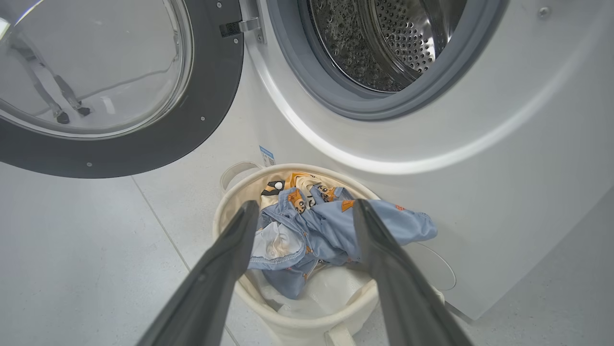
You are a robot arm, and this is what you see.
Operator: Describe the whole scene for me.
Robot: A white front-loading washing machine stands with its round door swung open. Below it on a pale floor is a cream basket holding blue and patterned fabric. Two dark gripper fingers reach in from the bottom of the view.
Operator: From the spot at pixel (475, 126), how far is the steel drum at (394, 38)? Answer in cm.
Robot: 42.7
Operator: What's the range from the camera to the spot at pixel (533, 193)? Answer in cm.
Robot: 22.4
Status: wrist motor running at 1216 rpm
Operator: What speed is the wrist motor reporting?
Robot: The wrist motor is reporting 1216 rpm.
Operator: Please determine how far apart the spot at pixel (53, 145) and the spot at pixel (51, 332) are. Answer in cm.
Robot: 42.5
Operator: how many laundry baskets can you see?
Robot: Just one
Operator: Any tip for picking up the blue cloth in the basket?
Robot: Pinch a loose fold from above and lift slowly so it doesn't drag other items out.
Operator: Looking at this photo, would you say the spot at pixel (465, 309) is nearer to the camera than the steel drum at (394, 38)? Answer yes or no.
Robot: Yes
